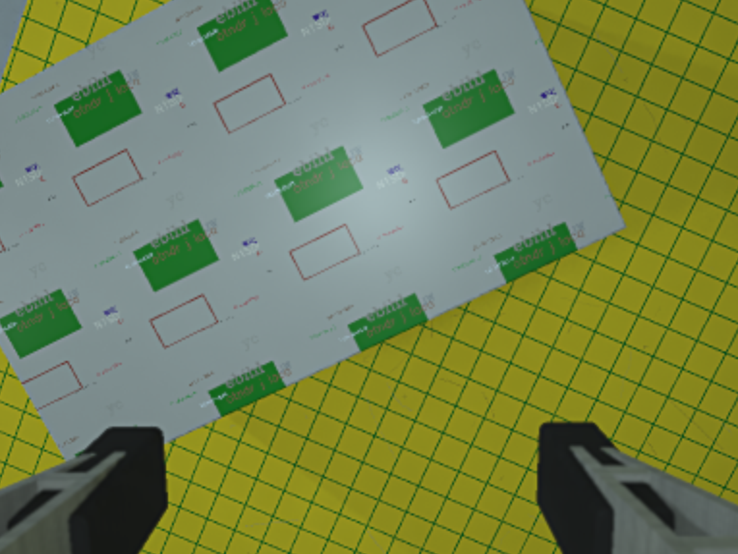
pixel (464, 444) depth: 26 cm.
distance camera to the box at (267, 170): 15 cm.
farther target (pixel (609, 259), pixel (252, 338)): Pixel (609, 259).
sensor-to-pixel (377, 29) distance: 15 cm.
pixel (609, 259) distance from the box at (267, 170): 17 cm.
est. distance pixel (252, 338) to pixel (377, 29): 10 cm.
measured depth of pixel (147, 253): 16 cm.
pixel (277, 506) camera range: 27 cm.
